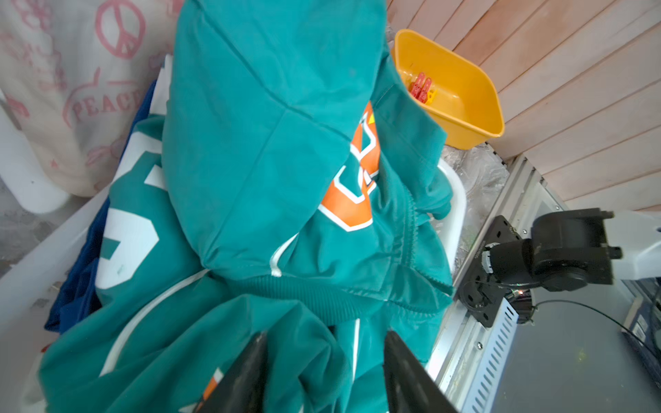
the point at (x=528, y=161) depth	55.3 centimetres.
greater camera distance (the point at (x=577, y=185), the point at (x=168, y=183))	The point at (x=577, y=185).
distance from camera to the point at (x=373, y=52)	11.7 centimetres.
distance camera to the point at (x=96, y=287)	10.8 centimetres.
distance the point at (x=373, y=52) to the point at (x=168, y=183)	11.9 centimetres.
